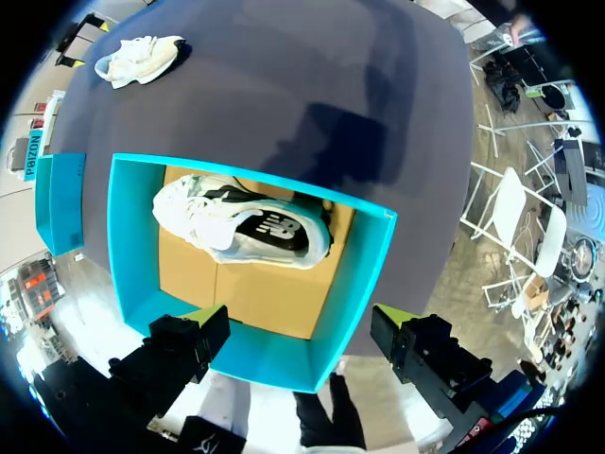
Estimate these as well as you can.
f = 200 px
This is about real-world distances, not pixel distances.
how far apart the spot at (237,197) and the spot at (184,206)
Answer in a sentence.
Answer: distance from the spot at (237,197) to the spot at (184,206) is roughly 3.1 in
Range to the spot at (394,286)? Answer in a sentence.
Answer: The spot at (394,286) has a depth from the camera of 13.9 in.
What's the depth of the spot at (237,197) in this frame? Answer in a sentence.
Answer: The spot at (237,197) sits 9.8 in from the camera.
What's the depth to the spot at (413,135)? Answer in a sentence.
Answer: Along the camera's viewing axis, the spot at (413,135) is 11.4 in out.
Is the spot at (349,89) or is the spot at (243,299) the farther one from the camera? Answer in a sentence.
Answer: Of the spot at (349,89) and the spot at (243,299), the camera is farther from the spot at (243,299).
I want to know how far the spot at (349,89) is from the spot at (413,135). Answer in a sentence.
Answer: The estimated distance from the spot at (413,135) to the spot at (349,89) is 5.5 in.
